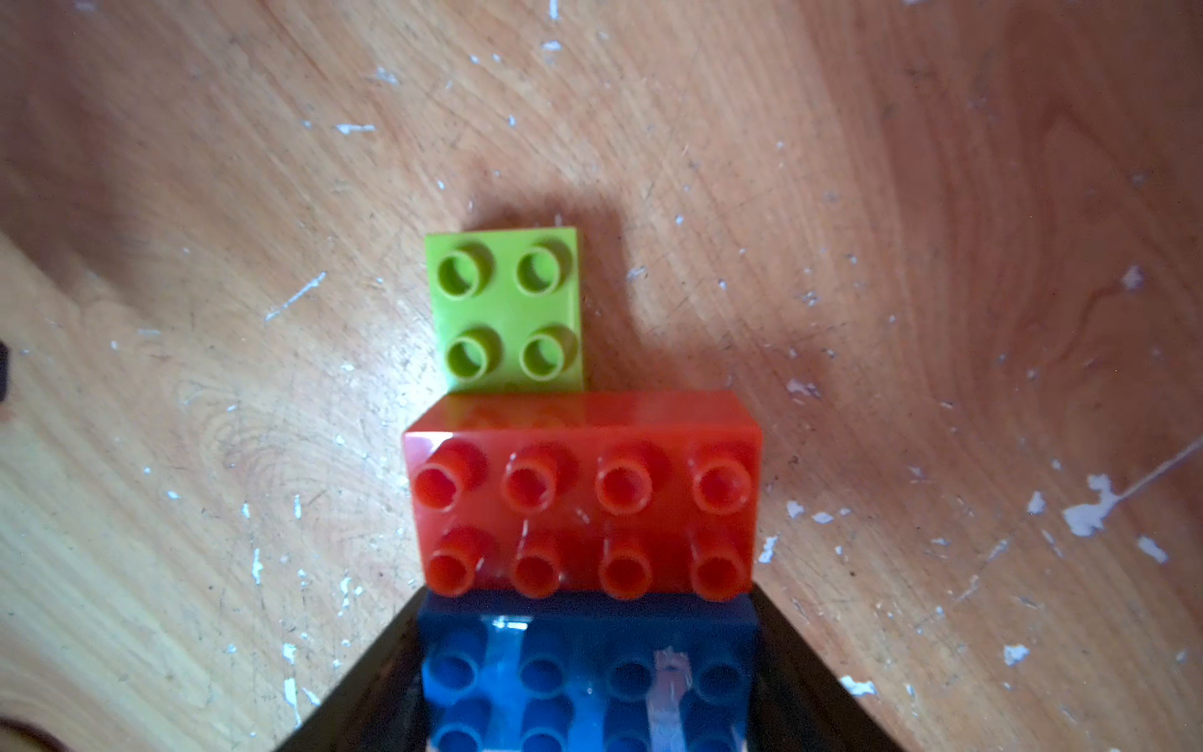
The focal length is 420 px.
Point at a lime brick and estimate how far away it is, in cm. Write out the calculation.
Location: (503, 275)
Endpoints: (433, 314), (579, 308)
Size in pixels = sqrt((579 - 433)^2 + (314 - 308)^2) = 146 px
True size ≈ 3.0 cm
Depth = focal length * true size / size in pixels = 420 * 3.0 / 146 = 8.6 cm
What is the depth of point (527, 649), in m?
0.072
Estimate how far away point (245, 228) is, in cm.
10.8
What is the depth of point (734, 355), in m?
0.107
